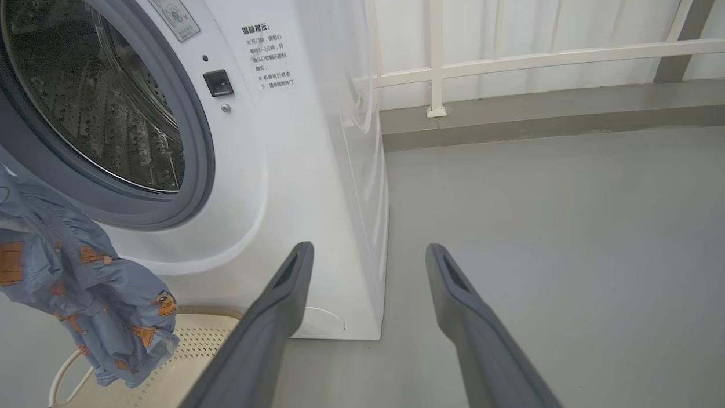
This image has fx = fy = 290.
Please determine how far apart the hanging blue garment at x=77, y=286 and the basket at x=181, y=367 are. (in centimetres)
33.3cm
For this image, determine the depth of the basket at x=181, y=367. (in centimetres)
52.8cm
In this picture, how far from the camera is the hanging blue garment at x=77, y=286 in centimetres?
28.7cm
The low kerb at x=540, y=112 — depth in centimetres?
88.0cm
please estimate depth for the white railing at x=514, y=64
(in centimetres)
89.1cm
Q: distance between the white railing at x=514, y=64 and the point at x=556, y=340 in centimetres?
82.1cm
